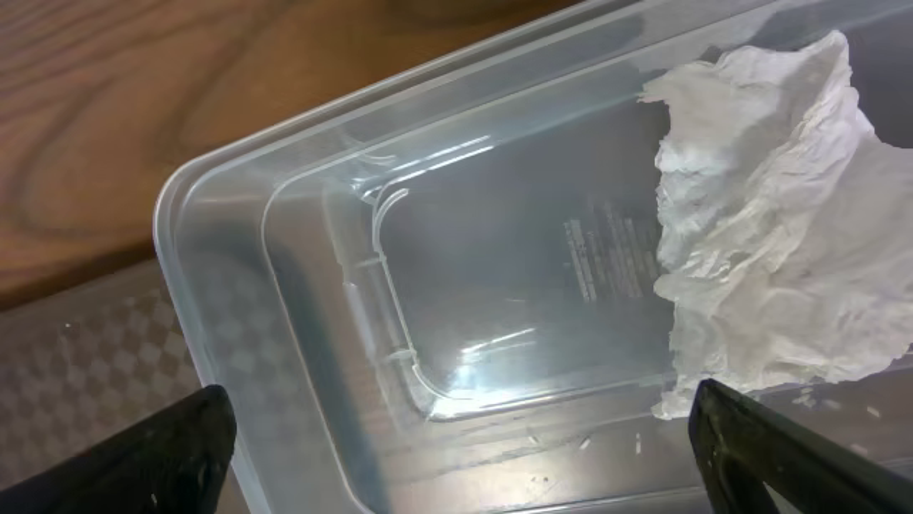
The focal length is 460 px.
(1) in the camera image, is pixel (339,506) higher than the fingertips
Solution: no
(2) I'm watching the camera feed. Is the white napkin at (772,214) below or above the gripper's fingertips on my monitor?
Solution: above
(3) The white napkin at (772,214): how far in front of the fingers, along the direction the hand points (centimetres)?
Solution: 7.2 cm
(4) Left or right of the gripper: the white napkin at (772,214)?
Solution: right
